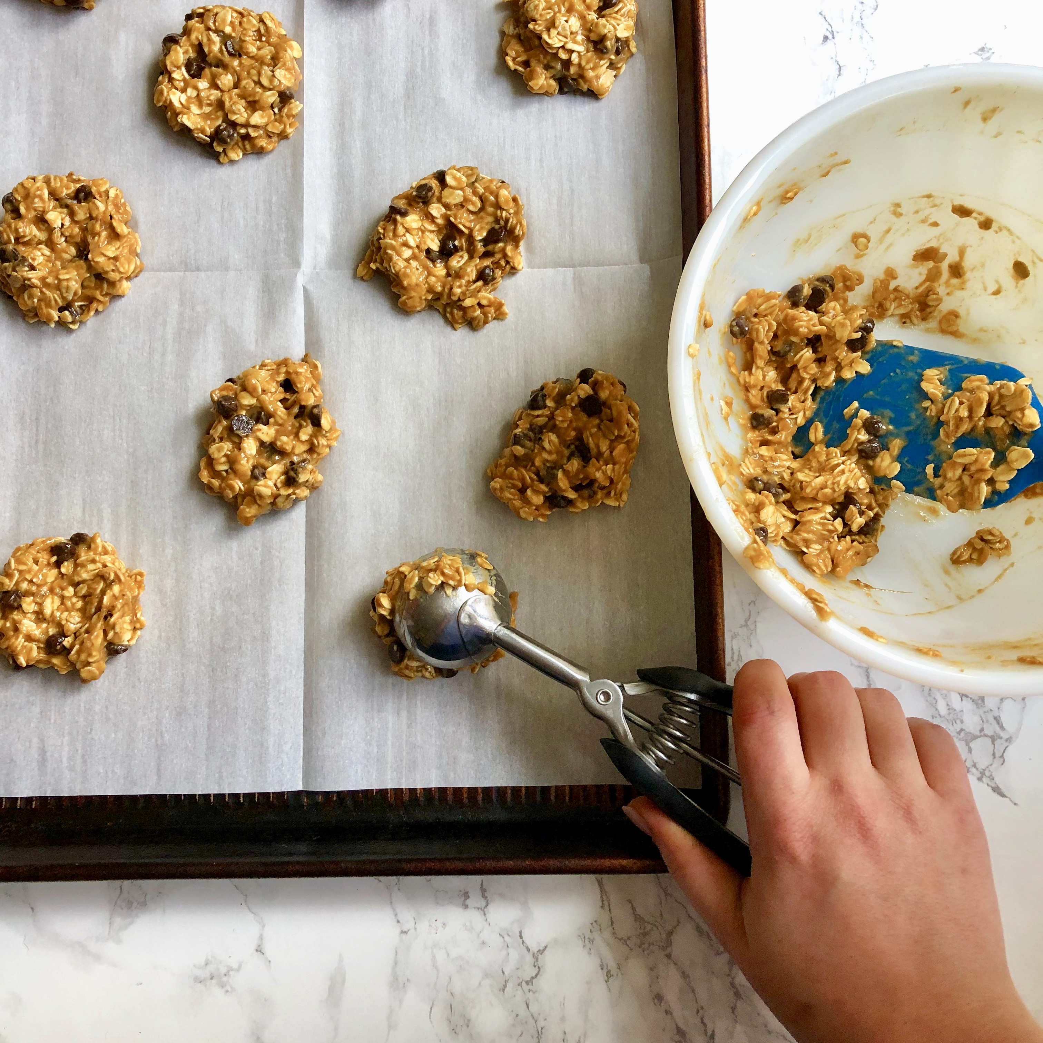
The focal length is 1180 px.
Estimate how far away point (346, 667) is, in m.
0.467
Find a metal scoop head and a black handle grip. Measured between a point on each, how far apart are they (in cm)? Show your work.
Metal scoop head: pixel (452, 618), depth ≈ 44.4 cm
Black handle grip: pixel (680, 805), depth ≈ 41.6 cm
Difference across the image ≈ 10.5 cm
Depth difference = 44.4 − 41.6 = 2.8 cm
Straight-line distance = √(difference across the image² + depth difference²) = √(10.5² + 2.8²) = 10.9 cm
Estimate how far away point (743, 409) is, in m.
0.460
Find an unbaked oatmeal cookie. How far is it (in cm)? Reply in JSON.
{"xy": [268, 436], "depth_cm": 46.5}
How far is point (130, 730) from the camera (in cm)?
46.6
